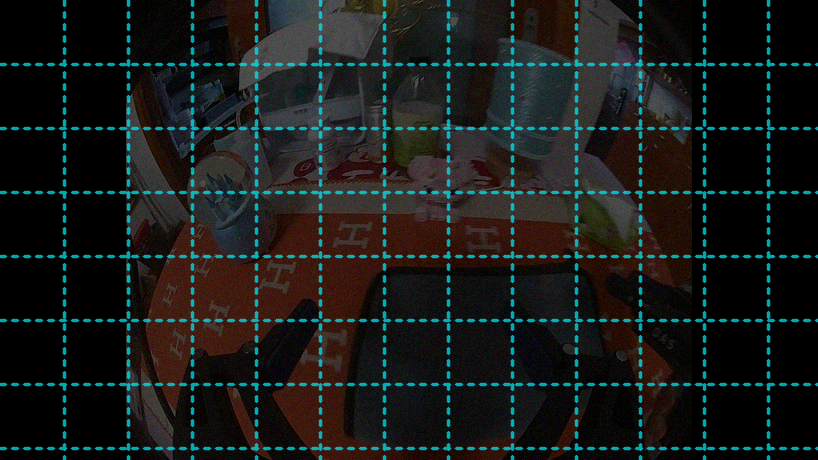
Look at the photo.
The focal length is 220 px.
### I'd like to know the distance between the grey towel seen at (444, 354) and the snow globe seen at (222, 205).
About 30.3 cm.

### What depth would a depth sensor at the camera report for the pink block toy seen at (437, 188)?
Roughly 25.8 cm.

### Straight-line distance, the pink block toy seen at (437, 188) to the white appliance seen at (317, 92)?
I'd say 30.9 cm.

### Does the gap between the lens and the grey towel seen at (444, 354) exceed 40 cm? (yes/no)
no

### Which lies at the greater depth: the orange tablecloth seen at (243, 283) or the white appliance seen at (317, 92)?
I think the white appliance.

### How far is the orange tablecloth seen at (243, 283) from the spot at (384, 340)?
Just about 21.0 cm.

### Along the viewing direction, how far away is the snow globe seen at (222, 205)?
Maybe 19.3 cm.

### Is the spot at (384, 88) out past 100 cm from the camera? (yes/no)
no

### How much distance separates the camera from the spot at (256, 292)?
The depth is 22.5 cm.

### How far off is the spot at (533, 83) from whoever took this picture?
20.9 cm from the camera.

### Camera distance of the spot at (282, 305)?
It's 21.9 cm away.

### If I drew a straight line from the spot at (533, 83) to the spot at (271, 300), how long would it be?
Close to 45.3 cm.

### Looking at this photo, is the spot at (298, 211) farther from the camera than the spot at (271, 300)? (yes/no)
yes

